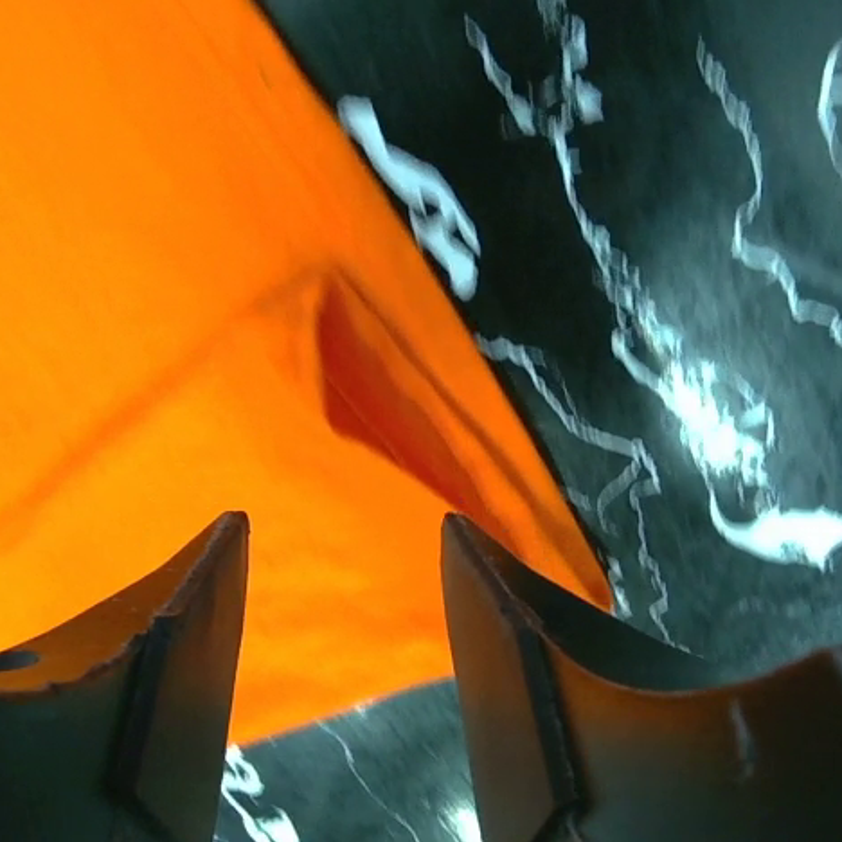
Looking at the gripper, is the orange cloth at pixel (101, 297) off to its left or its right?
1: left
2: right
1
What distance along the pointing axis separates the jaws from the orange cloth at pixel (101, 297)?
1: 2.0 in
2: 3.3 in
2
